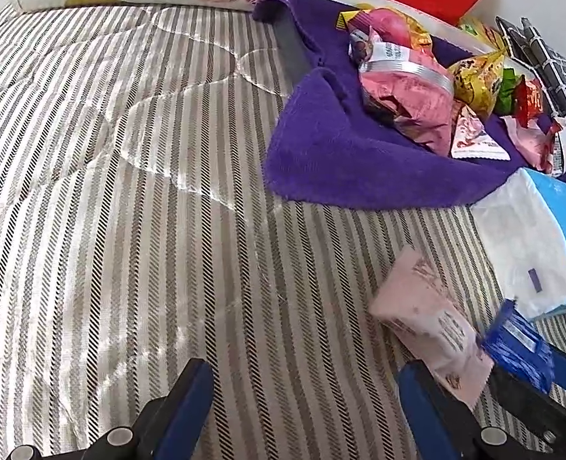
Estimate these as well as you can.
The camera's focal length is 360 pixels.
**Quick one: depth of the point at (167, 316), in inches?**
5.2 inches

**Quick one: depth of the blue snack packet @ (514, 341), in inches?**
5.8 inches

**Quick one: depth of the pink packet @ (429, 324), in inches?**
5.6 inches

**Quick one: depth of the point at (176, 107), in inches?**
7.7 inches

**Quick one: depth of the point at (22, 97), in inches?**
6.8 inches

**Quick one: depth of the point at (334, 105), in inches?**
6.7 inches

